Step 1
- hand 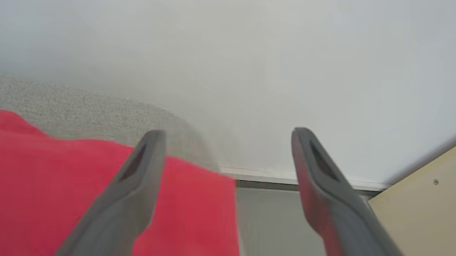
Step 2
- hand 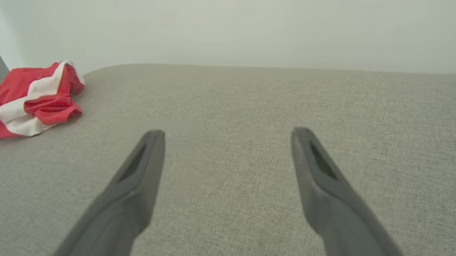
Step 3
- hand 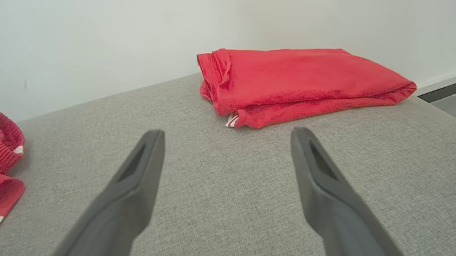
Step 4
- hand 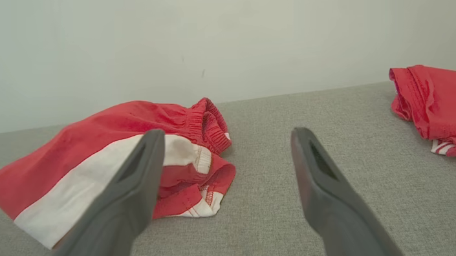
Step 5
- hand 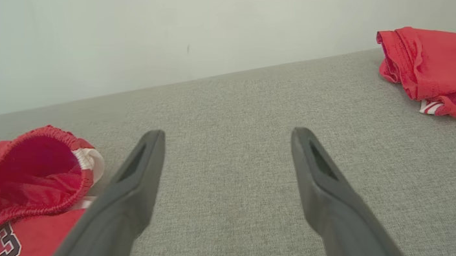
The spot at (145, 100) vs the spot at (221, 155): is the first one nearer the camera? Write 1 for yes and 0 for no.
0
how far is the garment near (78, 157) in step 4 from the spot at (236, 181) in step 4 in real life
~142 mm.
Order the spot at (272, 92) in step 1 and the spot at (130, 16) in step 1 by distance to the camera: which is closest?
The spot at (130, 16) in step 1.
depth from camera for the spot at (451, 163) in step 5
~232 mm.
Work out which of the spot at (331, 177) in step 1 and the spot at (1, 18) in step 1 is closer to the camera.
The spot at (331, 177) in step 1.
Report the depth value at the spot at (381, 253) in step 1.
~65 mm.
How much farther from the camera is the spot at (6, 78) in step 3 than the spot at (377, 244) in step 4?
485 mm.
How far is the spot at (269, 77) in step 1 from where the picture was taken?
~457 mm.
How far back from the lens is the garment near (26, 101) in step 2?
~418 mm.
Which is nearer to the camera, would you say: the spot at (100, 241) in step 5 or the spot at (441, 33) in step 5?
The spot at (100, 241) in step 5.
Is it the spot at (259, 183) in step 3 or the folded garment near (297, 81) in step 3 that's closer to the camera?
The spot at (259, 183) in step 3.
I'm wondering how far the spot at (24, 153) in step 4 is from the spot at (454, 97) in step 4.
~549 mm.
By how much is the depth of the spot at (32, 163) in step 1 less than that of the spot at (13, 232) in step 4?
125 mm.
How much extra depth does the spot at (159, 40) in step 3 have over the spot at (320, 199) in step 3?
~507 mm.
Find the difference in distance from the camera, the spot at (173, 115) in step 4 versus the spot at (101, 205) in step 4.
~258 mm.
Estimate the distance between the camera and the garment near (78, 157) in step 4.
~256 mm.
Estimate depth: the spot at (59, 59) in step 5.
~643 mm.
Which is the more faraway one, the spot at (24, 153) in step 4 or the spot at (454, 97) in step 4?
The spot at (24, 153) in step 4.
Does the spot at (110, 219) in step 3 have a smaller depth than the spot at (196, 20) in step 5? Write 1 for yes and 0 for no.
1
